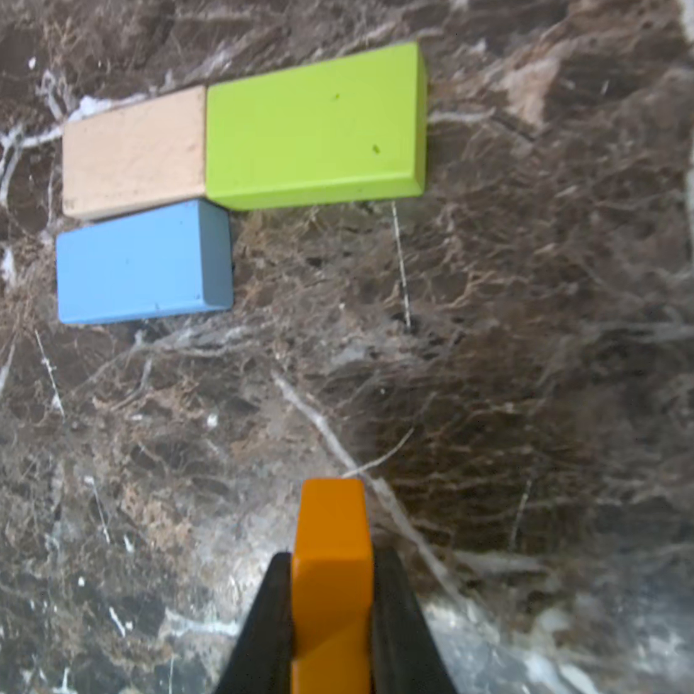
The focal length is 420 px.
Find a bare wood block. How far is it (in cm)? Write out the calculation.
Position in the image: (136, 149)
Endpoints: (125, 107), (146, 207)
Apparent size = sqrt((146 - 125)^2 + (207 - 107)^2) = 102 px
True size: about 3.1 cm
Depth = focal length * true size / apparent size = 420 * 3.1 / 102 = 12.8 cm
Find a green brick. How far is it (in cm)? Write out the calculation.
Position in the image: (317, 131)
Endpoints: (206, 136), (426, 118)
Apparent size = sqrt((426 - 206)^2 + (136 - 118)^2) = 221 px
True size: about 6.1 cm
Depth = focal length * true size / apparent size = 420 * 6.1 / 221 = 11.6 cm
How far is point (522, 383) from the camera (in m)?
0.104
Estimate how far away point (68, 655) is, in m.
0.163
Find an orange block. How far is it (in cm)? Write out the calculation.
Position in the image: (333, 550)
Endpoints: (291, 595), (372, 595)
Apparent size = 372 - 291 = 81 px
True size: about 1.5 cm
Depth = focal length * true size / apparent size = 420 * 1.5 / 81 = 7.8 cm
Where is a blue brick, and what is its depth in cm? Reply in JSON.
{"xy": [145, 264], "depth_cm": 12.8}
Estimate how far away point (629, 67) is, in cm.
9.6
